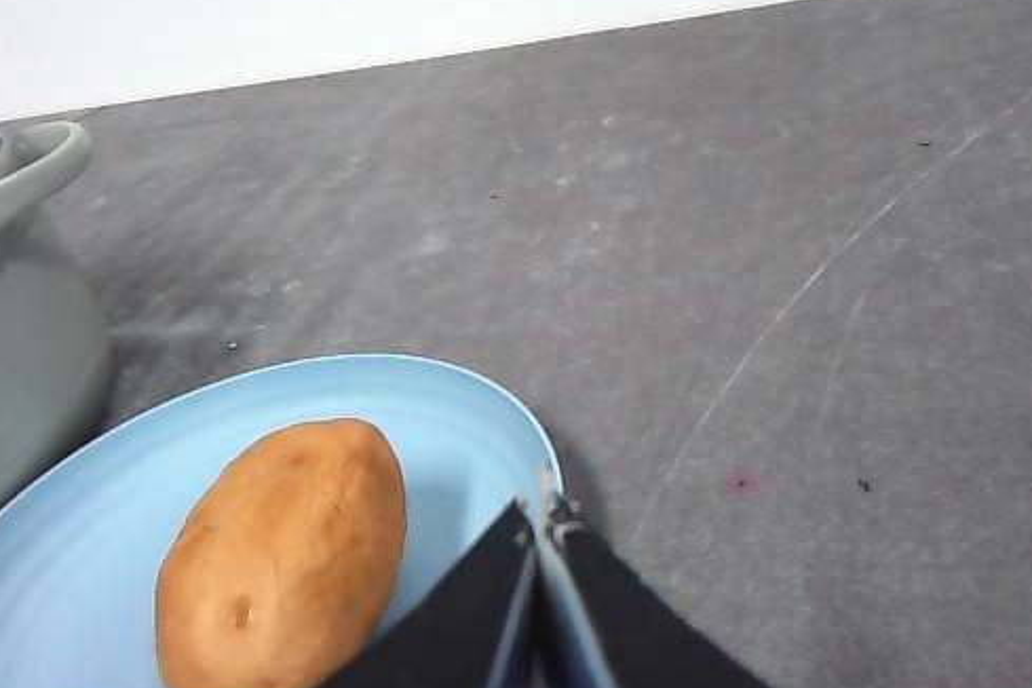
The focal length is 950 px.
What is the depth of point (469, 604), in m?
0.096
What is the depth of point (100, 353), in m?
0.386
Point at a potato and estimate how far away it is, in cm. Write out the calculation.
Location: (277, 577)
Edge pixels: (165, 559), (399, 559)
Apparent size = 399 - 165 = 234 px
True size ≈ 6.2 cm
Distance from the camera = focal length · true size / apparent size = 950 · 6.2 / 234 = 25.2 cm
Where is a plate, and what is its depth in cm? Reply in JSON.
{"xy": [32, 625], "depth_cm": 30.5}
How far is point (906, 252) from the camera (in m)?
0.400
